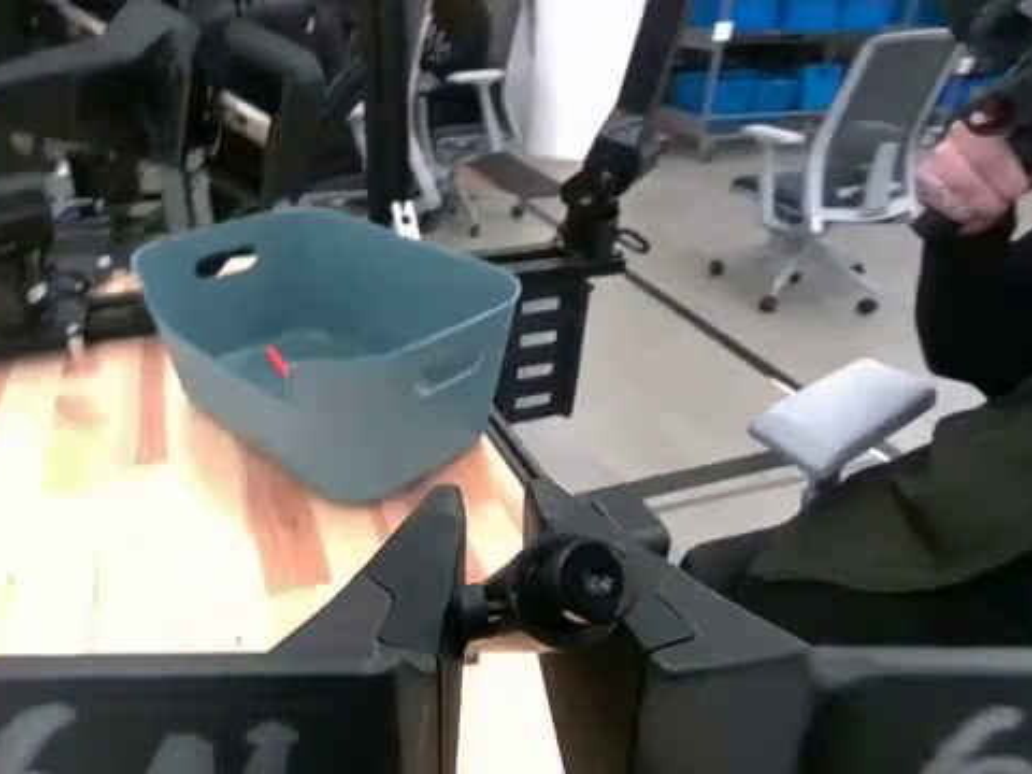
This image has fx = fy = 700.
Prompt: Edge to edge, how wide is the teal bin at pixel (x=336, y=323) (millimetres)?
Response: The teal bin at pixel (x=336, y=323) is roughly 281 millimeters across.

